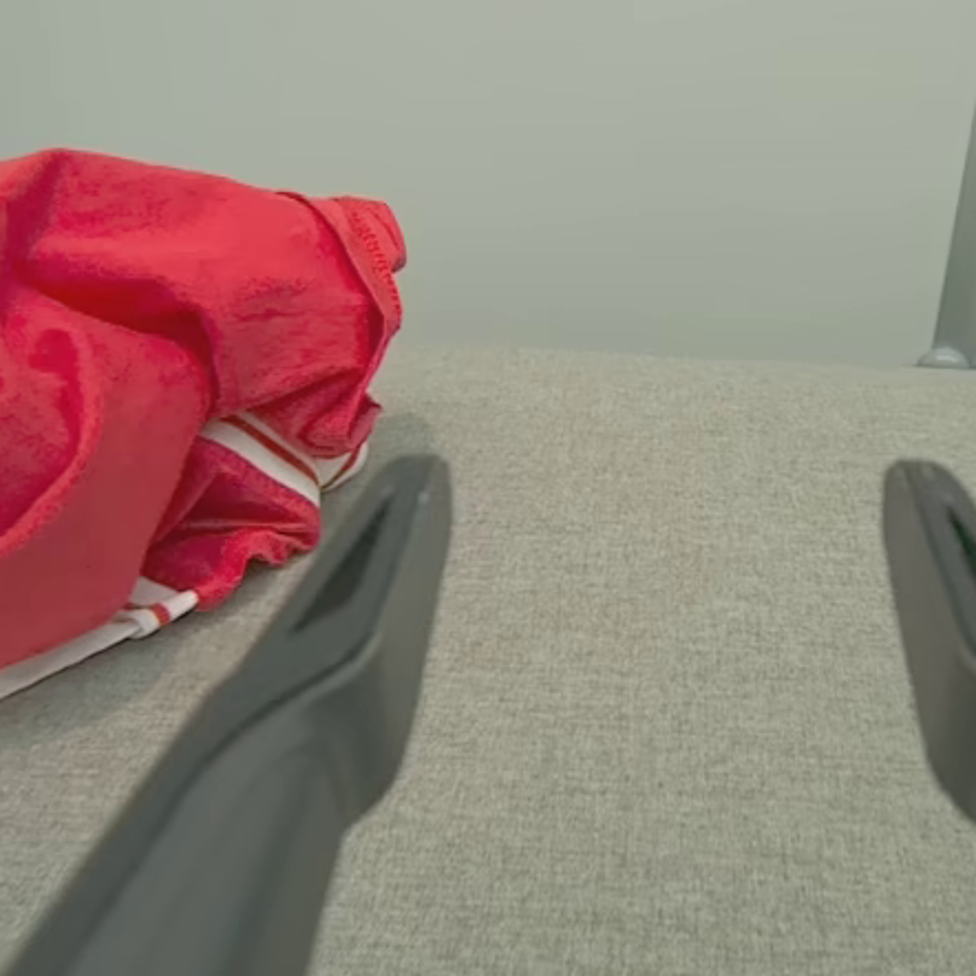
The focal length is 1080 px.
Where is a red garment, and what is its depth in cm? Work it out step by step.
Position in the image: (129, 301)
Edges: (26, 657), (109, 158)
Apparent size = √((109 - 26)² + (657 - 158)²) = 506 px
Physical size ≈ 13.2 cm
Depth = focal length × physical size / apparent size = 1080 × 13.2 / 506 = 28.2 cm
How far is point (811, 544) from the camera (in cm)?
33.2
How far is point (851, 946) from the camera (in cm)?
21.9
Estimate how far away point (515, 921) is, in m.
0.223
